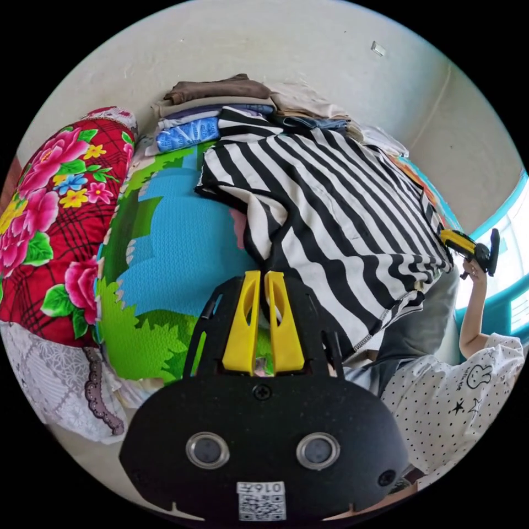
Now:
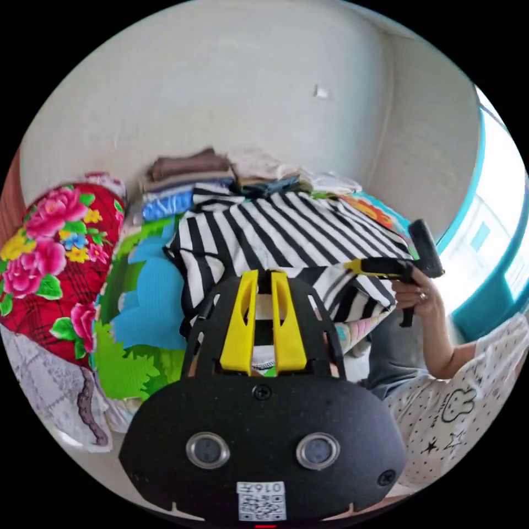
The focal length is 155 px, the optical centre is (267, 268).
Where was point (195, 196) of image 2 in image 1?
[225, 123]
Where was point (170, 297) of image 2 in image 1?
[198, 244]
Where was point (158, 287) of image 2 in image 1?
[180, 230]
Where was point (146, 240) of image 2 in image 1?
[161, 172]
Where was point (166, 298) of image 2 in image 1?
[192, 246]
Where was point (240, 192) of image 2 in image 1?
[280, 123]
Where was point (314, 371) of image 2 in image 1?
on the gripper
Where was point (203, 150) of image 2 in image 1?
[235, 77]
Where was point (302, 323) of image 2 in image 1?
on the gripper
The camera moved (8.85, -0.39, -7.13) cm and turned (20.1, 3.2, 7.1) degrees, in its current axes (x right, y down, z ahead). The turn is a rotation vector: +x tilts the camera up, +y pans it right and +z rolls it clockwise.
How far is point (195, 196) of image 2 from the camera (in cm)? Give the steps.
In image 1: (225, 123)
Lens distortion: too large to triangulate
Depth by eye ~ 55.6 cm
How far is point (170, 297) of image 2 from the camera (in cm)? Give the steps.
In image 1: (198, 244)
Lens distortion: too large to triangulate
Depth by eye ~ 30.8 cm
